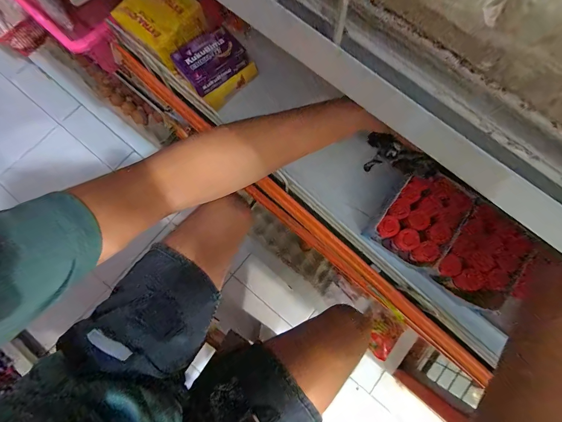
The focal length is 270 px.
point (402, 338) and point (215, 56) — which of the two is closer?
point (215, 56)

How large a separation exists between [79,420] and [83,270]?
25.0 centimetres

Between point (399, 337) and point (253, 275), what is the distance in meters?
0.506

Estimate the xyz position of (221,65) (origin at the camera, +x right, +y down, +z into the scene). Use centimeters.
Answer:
(-7.9, -19.5, 35.6)

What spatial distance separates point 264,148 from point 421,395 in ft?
2.931

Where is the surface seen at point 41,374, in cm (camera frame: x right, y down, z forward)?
(-31.7, 21.7, 35.2)

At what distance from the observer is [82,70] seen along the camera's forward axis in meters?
1.001

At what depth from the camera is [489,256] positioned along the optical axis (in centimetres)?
30.2

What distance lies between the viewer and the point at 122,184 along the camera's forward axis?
246mm

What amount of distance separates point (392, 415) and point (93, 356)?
86.4 cm

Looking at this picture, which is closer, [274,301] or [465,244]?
[465,244]

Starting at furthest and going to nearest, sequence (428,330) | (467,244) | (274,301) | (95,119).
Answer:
(95,119), (274,301), (428,330), (467,244)

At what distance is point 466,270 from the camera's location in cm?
30.0

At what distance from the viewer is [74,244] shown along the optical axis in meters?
0.207

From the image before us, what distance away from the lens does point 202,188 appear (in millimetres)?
271

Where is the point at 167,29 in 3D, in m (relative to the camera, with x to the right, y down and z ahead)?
(-0.147, -0.234, 0.343)

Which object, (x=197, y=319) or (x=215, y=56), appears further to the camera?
(x=197, y=319)

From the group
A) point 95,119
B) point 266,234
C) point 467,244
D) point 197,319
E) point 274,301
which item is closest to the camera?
point 467,244

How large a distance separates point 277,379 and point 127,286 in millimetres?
286

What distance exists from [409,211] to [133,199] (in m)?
0.295

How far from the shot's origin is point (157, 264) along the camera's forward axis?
1.500ft

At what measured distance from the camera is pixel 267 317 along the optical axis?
88.5 cm

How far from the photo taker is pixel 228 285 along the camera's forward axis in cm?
93.4
